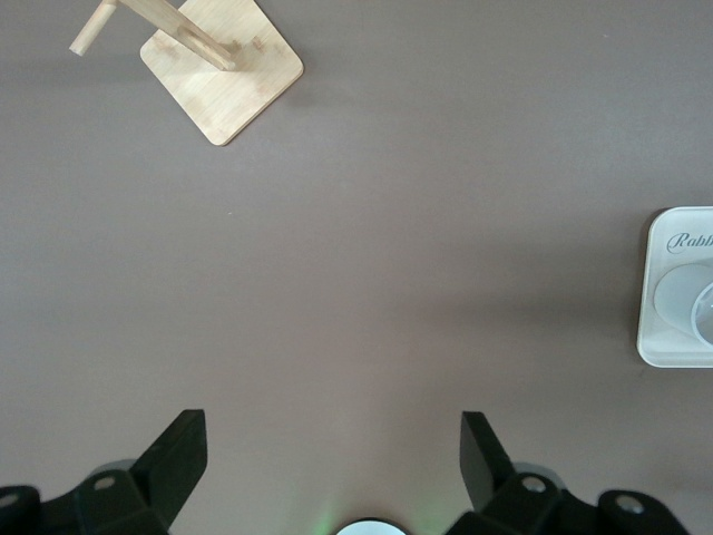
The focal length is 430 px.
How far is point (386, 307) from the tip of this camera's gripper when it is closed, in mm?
455

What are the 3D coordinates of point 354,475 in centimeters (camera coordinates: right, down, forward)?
(-0.8, 31.7, 67.2)

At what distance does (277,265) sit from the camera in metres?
0.617

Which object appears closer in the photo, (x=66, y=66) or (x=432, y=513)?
(x=66, y=66)

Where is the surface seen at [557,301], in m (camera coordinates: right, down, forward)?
(0.275, 0.041, 0.598)

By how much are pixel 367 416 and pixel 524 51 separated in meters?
0.544

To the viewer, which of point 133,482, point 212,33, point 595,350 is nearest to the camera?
point 133,482

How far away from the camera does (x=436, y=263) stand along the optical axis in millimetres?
600

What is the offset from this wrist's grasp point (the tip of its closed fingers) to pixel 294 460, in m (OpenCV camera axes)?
(-0.092, 0.234, 0.510)

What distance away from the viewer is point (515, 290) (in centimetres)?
59.9

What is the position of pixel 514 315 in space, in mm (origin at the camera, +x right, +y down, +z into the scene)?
(217, 61, 606)

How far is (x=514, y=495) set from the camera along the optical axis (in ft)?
0.335

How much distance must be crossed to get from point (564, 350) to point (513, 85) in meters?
0.368

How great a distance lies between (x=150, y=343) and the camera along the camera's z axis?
0.654 metres

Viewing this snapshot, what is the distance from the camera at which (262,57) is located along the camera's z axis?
55.4 cm

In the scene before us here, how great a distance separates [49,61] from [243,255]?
0.369m

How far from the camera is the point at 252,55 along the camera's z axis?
55.5 cm

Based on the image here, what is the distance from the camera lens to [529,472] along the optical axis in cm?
10.9

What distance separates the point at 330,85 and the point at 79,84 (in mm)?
347

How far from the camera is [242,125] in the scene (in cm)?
57.4

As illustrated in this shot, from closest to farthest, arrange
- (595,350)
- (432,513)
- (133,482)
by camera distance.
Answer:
(133,482) → (595,350) → (432,513)

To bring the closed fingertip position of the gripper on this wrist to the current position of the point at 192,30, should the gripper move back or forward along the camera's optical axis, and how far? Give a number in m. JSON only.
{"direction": "forward", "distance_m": 0.280}

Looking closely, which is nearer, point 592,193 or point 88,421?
point 592,193

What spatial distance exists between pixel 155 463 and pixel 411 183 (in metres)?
0.512

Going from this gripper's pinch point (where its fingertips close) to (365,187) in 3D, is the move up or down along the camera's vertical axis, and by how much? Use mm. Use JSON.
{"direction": "up", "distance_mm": 177}

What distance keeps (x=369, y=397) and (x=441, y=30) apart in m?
0.511

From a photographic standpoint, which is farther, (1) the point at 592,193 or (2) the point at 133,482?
(1) the point at 592,193
